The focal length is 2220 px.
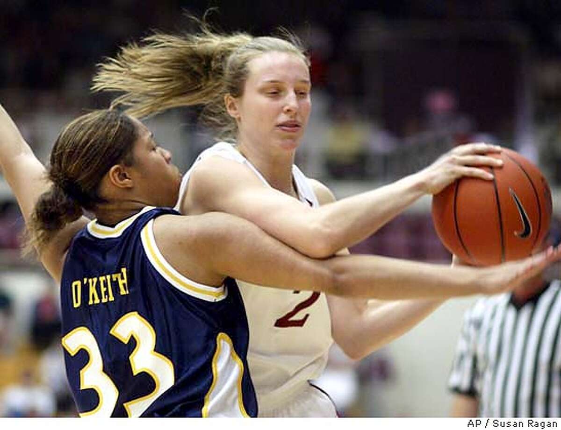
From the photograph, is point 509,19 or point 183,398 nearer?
point 183,398

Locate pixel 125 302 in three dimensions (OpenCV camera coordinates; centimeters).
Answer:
(-42, 24, 607)

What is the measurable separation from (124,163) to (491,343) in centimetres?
363

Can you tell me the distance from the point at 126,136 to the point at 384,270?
975mm

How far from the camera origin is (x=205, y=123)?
743 centimetres

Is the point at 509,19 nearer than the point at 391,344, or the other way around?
the point at 391,344

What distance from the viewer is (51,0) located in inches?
1168

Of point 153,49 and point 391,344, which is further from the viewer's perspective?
point 391,344

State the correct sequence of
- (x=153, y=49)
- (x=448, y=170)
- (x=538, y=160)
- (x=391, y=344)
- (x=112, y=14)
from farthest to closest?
(x=112, y=14)
(x=538, y=160)
(x=391, y=344)
(x=153, y=49)
(x=448, y=170)

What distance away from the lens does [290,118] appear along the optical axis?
6.50 m

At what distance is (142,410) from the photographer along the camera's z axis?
5.98 meters

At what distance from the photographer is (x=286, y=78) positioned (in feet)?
21.5

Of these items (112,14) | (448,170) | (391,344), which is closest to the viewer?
(448,170)

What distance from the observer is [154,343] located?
235 inches

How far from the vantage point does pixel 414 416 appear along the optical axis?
17984 mm

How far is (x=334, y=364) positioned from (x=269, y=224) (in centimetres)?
1268

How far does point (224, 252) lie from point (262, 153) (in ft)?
3.09

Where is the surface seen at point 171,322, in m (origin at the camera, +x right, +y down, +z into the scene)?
(-0.29, 0.29, 5.95)

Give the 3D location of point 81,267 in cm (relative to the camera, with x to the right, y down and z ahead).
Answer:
(-57, 15, 632)

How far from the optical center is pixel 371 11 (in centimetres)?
2814

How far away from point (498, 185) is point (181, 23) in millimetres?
22208

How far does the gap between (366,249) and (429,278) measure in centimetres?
1501

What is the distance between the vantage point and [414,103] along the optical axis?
25516mm
